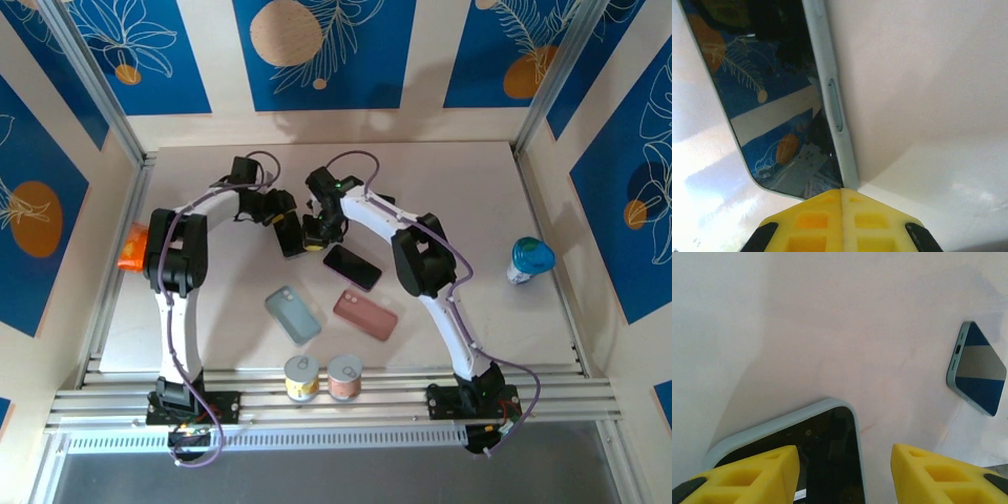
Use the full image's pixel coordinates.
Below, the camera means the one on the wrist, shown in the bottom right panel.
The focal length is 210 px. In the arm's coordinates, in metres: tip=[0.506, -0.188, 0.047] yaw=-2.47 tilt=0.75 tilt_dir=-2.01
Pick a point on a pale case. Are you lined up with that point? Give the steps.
Pale case: pixel (777, 424)
Spot straight below the gripper: (824, 443)
Gap right in the picture ≈ -0.024 m
Gap up in the picture ≈ 0.015 m
Picture right, in the arm's axes = (cos(yaw), sin(yaw)) = (cos(-2.47), sin(-2.47)) = (-0.783, -0.622)
Picture up, in the arm's axes = (-sin(yaw), cos(yaw)) = (0.622, -0.783)
Move = gap right × picture right + gap up × picture up = -0.024 × (-0.783, -0.622) + 0.015 × (0.622, -0.783) = (0.028, 0.003) m
New position = tip + move = (0.506, -0.188) + (0.028, 0.003) = (0.534, -0.185) m
Distance to move = √(0.028² + 0.003²) = 0.028 m
Lined up (within 0.02 m)? 0.028 ≥ 0.02, so no
